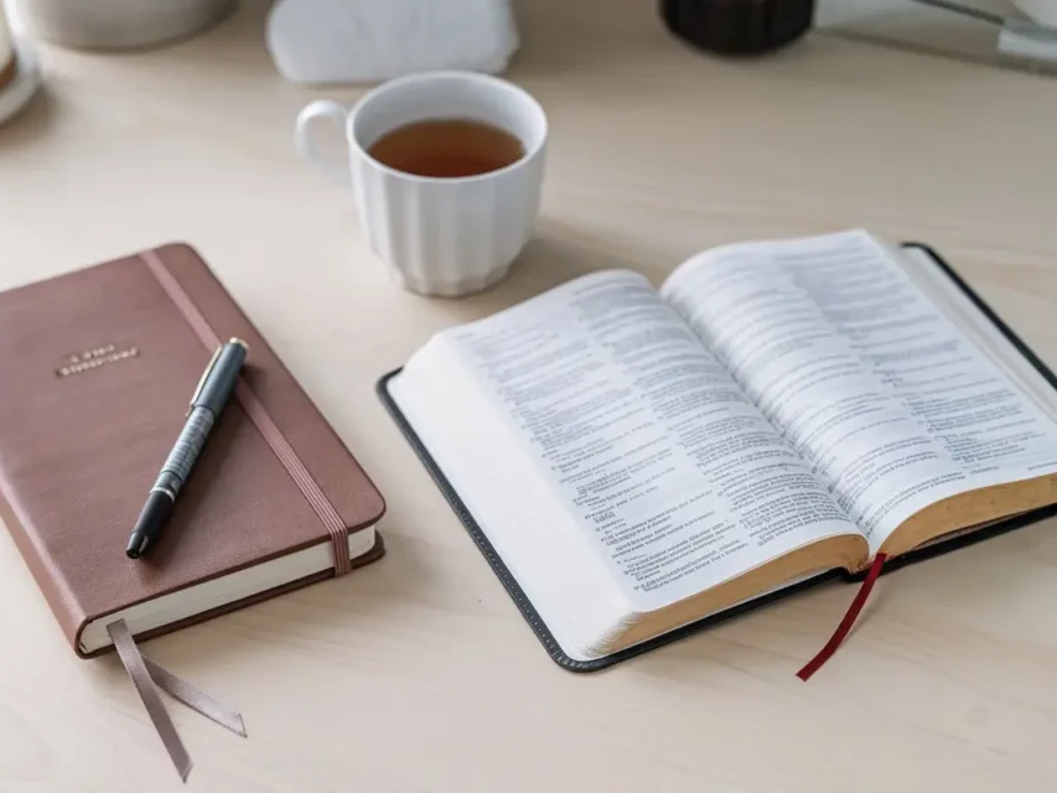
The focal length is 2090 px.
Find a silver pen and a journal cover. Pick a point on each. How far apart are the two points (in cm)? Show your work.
Silver pen: at (188, 444), depth ~ 84.8 cm
Journal cover: at (115, 426), depth ~ 86.8 cm
Gap across the image ~ 3.3 cm
Depth gap = 86.8 - 84.8 = 2.0 cm
Distance = sqrt(gap across the image**2 + depth gap**2) = sqrt(3.3**2 + 2.0**2) = 3.9 cm
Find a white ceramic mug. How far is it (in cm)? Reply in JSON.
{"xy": [433, 206], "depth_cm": 91.2}
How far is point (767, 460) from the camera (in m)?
0.837
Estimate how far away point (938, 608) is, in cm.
82.3
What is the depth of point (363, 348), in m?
0.943
